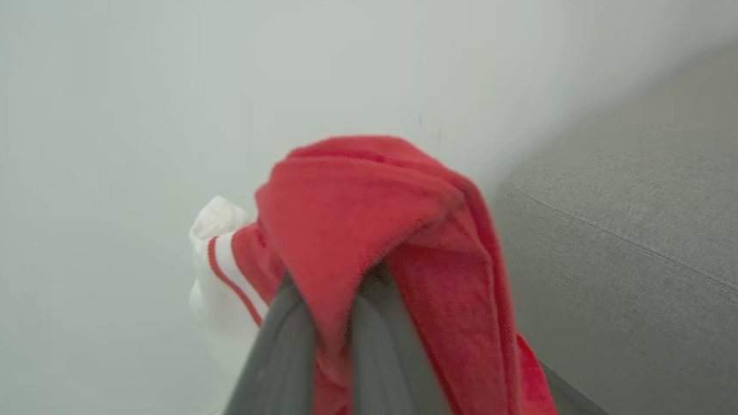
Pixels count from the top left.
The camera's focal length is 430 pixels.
distance from camera to pixel (664, 49): 0.900 m
depth reading for pixel (668, 333): 0.410 m
pixel (662, 301) depth (from camera): 0.412 m
camera-to-pixel (41, 241) distance: 0.397 m
viewer distance to pixel (117, 92): 0.390 m
est. distance pixel (66, 160) to pixel (668, 333): 0.602 m
pixel (41, 241) → pixel (117, 92) length: 0.174 m
pixel (662, 301)–pixel (734, 367) distance: 0.073 m
